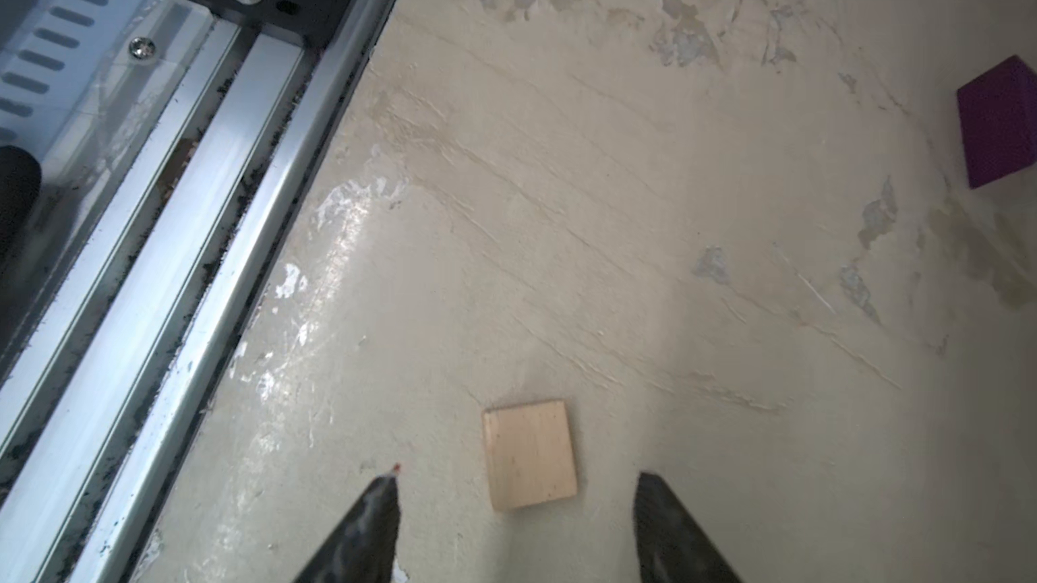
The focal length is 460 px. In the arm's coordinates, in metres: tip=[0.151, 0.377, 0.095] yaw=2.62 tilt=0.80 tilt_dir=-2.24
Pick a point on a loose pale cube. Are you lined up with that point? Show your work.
Loose pale cube: pixel (530, 453)
Spot straight below the gripper: (484, 472)
Gap right in the picture ≈ 0.015 m
Gap up in the picture ≈ 0.005 m
Picture right, in the arm's axes = (cos(yaw), sin(yaw)) = (cos(2.62), sin(2.62)) = (-0.867, 0.498)
Picture up, in the arm's axes = (-sin(yaw), cos(yaw)) = (-0.498, -0.867)
Move = gap right * picture right + gap up * picture up = 0.015 * (-0.867, 0.498) + 0.005 * (-0.498, -0.867) = (-0.015, 0.003) m
Goal = tip + move = (0.151, 0.377) + (-0.015, 0.003) = (0.136, 0.380) m
Length of the move = sqrt((-0.015)^2 + 0.003^2) = 0.015 m
Lined up (within 0.02 m)? 0.015 < 0.02, so yes
